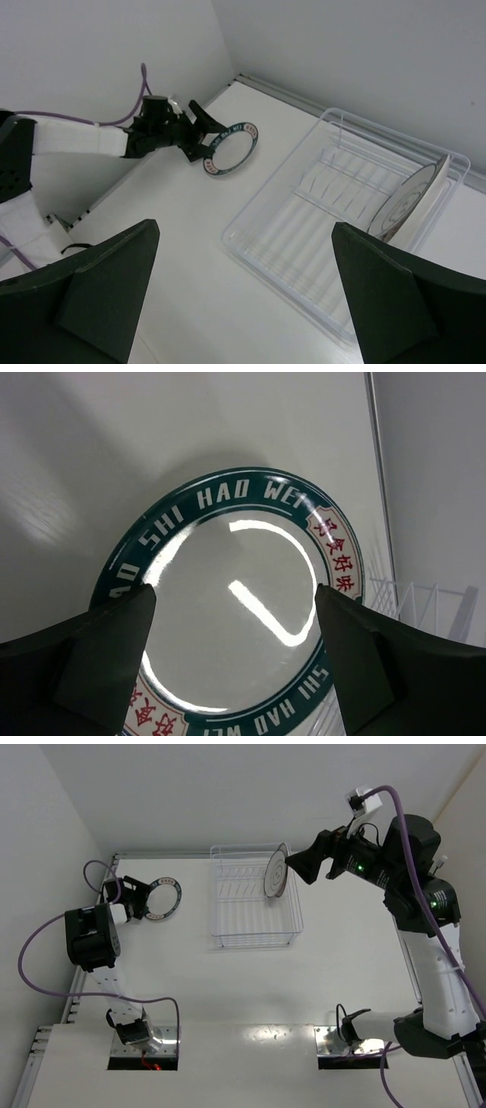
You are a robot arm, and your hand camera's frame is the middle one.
### For alignment with the dark-rimmed plate located at [228, 622], what lateral step should the arm take? I need it in centimeters.
Roughly 0.5 centimeters left.

### How far must I push the gripper forward so the fingertips line up with the dark-rimmed plate located at [228, 622]? I need it in centimeters.
About 1.2 centimeters.

